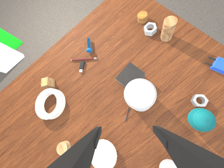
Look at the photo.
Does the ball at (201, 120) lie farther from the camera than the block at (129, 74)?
nope

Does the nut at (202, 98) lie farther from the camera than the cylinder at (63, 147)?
nope

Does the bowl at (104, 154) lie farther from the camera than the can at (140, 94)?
yep

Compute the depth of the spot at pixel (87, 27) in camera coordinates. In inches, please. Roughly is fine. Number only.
20

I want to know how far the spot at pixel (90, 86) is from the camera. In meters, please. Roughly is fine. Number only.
0.42

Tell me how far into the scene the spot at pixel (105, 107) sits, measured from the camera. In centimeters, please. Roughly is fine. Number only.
39

